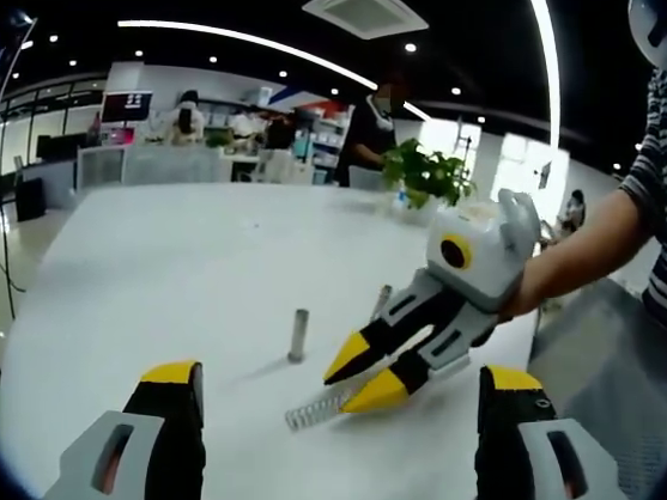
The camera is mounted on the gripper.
1. Determine the distance from the spot at (390, 396) to the spot at (211, 373). Report lengths in cm. A rough figure will do.
About 15 cm
2. i need the depth for the spot at (376, 135)
Report lengths in cm. A rough figure will do.
About 150 cm
3. In three-dimensional space, how far apart are the spot at (283, 335) and the spot at (540, 263)? Report lengths in cm. A rough figure will do.
About 27 cm
4. Compared with the spot at (211, 373), is the spot at (369, 206) farther from the camera? True or false?
True
5. Report the depth value at the spot at (390, 396). Report lengths in cm. A rough figure will do.
About 15 cm
6. Give me the depth of the spot at (531, 144). Report lengths in cm. A rough figure will do.
About 342 cm
7. Guess how far the spot at (283, 335) is from the lens. Report lengths in cm. A rough figure will do.
About 26 cm
8. Tell me the distance between the spot at (369, 206) and the spot at (531, 144). Report lengths in cm. A rough figure will do.
About 462 cm
